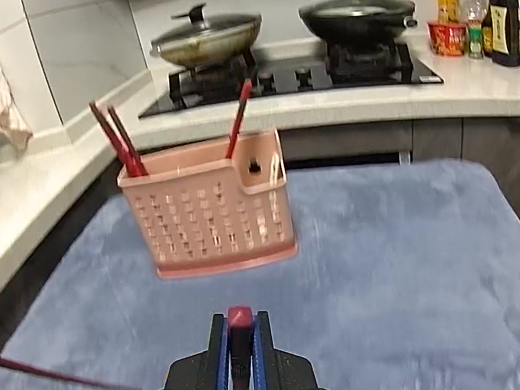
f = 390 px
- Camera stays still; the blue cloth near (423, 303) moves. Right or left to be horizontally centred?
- Left.
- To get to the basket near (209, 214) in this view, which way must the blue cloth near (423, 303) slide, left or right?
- Left.
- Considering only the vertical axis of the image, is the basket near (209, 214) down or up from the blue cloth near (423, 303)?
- Up.
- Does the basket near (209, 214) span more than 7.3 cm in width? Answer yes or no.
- Yes.
